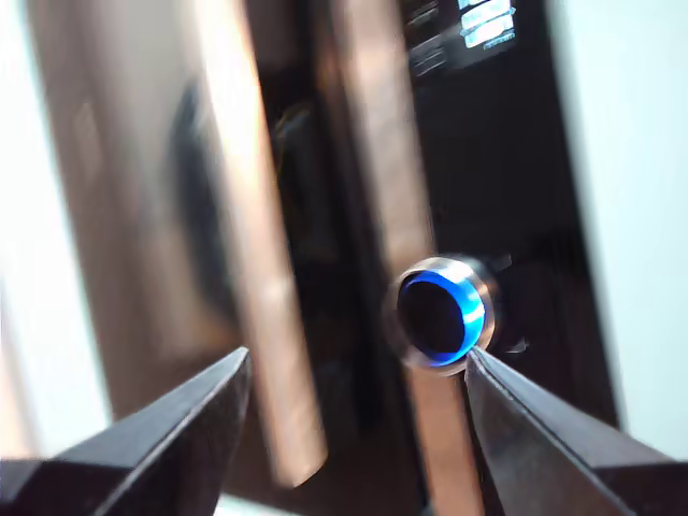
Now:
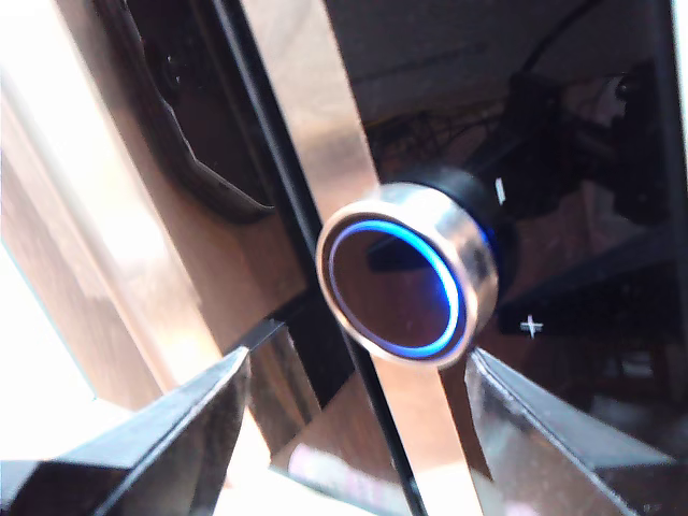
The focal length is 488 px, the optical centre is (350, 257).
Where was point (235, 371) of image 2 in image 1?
on the gripper
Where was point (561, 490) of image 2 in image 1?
on the gripper
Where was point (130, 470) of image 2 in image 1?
on the gripper
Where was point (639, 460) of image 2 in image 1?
on the gripper
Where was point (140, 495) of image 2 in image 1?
on the gripper
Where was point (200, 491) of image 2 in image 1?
on the gripper
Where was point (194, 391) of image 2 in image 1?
on the gripper
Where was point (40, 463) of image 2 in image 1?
on the gripper
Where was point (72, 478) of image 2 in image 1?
on the gripper
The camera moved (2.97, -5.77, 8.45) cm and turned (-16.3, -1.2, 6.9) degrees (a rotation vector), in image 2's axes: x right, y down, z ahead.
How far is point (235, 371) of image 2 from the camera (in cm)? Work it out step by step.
In image 1: it moves with the camera, so can't triangulate
Depth ≈ 11.6 cm
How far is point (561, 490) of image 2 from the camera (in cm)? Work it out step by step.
In image 1: it moves with the camera, so can't triangulate
Depth ≈ 8.5 cm
